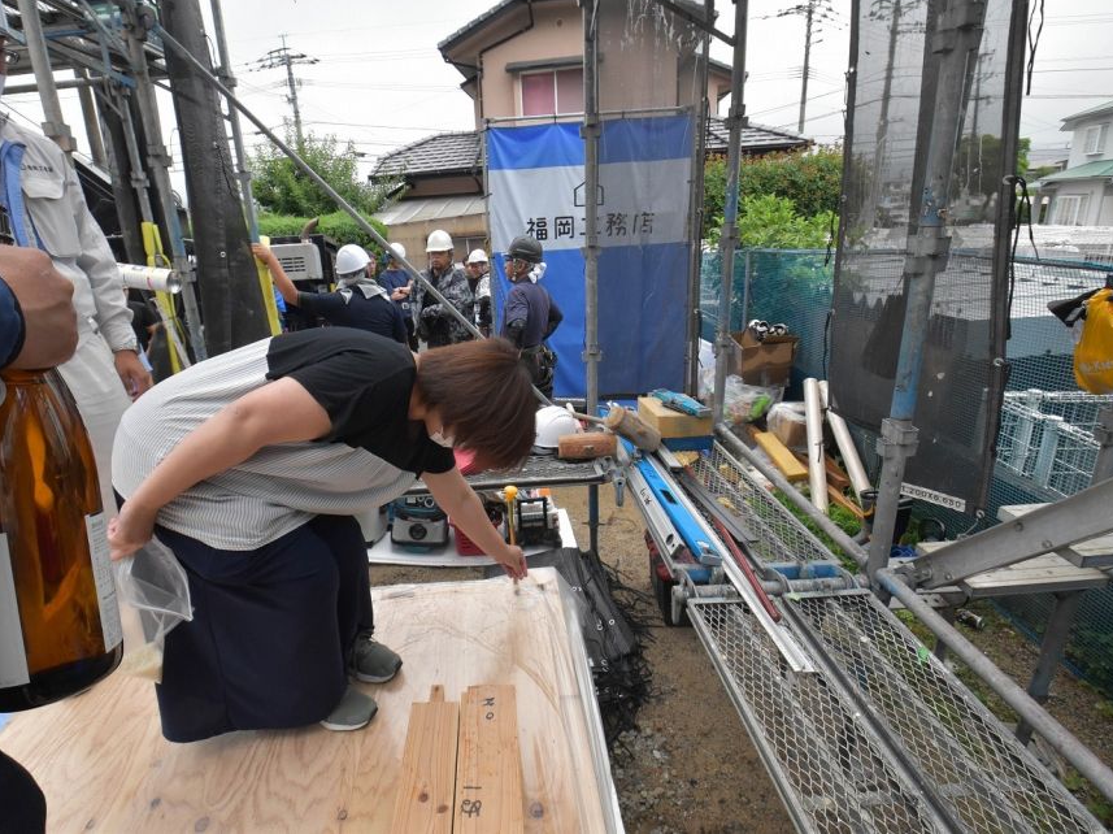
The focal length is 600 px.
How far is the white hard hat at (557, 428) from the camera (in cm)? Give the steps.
Edge pixels: (535, 428), (582, 428)
True span ≈ 27.2 cm
Span in pixels = 582 - 535 = 47 px
Distance from the camera = focal length · true span / span in pixels = 600 · 27.2 / 47 = 347.2 cm
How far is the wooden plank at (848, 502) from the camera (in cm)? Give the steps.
Edge pixels: (827, 490), (865, 515)
True span ≈ 33.0 cm
Span in pixels = √((865 - 827)² + (515 - 490)²) = 45 px
Distance from the camera = focal length · true span / span in pixels = 600 · 33.0 / 45 = 440.0 cm
